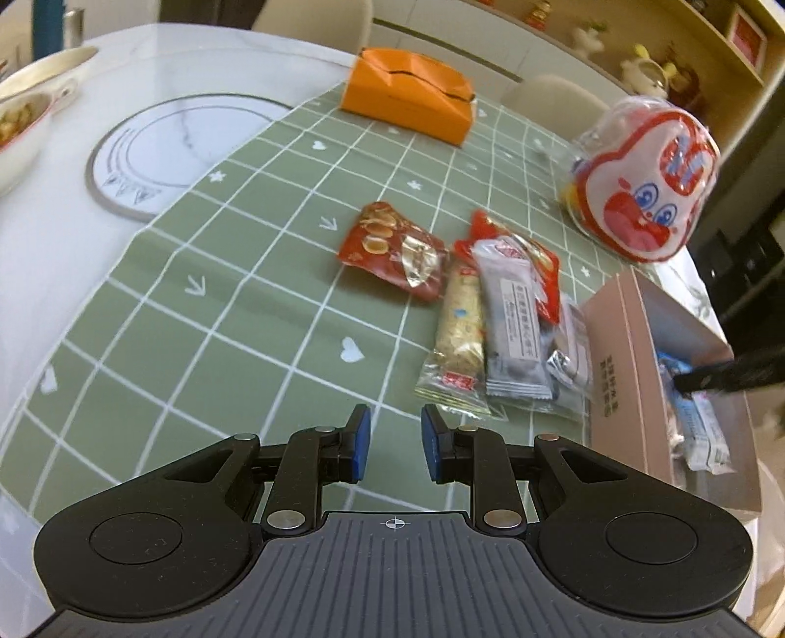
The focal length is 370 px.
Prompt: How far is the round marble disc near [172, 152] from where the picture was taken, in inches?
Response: Somewhere near 10.1in.

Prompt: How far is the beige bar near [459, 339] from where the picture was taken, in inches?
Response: Somewhere near 8.3in.

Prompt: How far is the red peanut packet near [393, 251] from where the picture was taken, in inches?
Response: Somewhere near 9.6in.

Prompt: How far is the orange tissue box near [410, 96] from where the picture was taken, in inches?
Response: Somewhere near 13.8in.

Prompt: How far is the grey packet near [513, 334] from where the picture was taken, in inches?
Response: Somewhere near 8.6in.

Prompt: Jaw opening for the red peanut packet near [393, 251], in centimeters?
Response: Around 7.2cm, I'd say.

